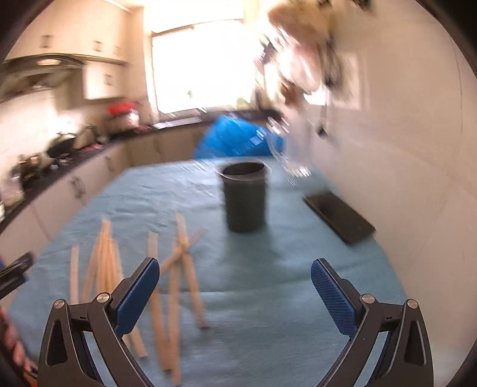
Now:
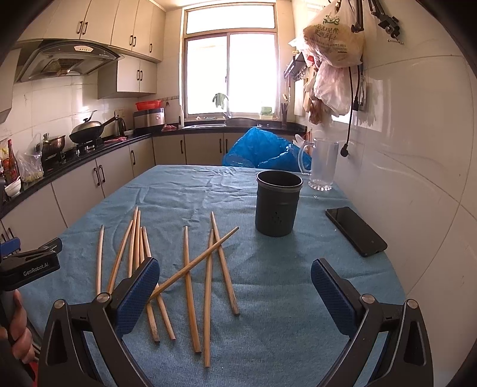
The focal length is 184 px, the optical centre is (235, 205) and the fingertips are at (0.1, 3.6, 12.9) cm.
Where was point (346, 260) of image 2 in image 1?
[329, 252]
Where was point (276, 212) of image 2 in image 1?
[244, 207]
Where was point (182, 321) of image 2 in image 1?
[150, 336]
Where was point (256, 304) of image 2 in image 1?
[227, 314]
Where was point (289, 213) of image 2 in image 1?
[258, 207]
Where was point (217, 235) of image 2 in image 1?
[184, 239]
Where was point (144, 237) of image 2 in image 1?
[114, 249]
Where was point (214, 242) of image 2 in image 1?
[182, 247]
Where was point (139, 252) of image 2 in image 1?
[109, 266]
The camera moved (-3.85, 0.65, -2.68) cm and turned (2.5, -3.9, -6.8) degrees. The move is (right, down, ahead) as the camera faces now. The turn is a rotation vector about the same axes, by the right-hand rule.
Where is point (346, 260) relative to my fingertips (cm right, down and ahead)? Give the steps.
Match in image 1: (329, 252)
Lens distortion: too large to triangulate
Depth by eye ≈ 25.7 cm
Right of the camera ≈ 18.8 cm
Down from the camera ≈ 9.3 cm
From the fingertips = (right, down, depth) - fingertips = (18.8, 9.3, 25.7) - (0.1, 3.6, 12.9) = (18.7, 5.7, 12.8) cm
Would the fingertips close on that exact spot? no
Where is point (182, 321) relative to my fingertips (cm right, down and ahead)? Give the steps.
Match in image 1: (150, 336)
Lens distortion: too large to triangulate
Depth by eye ≈ 17.7 cm
Right of the camera ≈ -6.2 cm
Down from the camera ≈ 13.5 cm
From the fingertips = (right, down, depth) - fingertips = (-6.2, 13.5, 17.7) - (0.1, 3.6, 12.9) = (-6.3, 9.9, 4.8) cm
Would the fingertips close on that exact spot? no
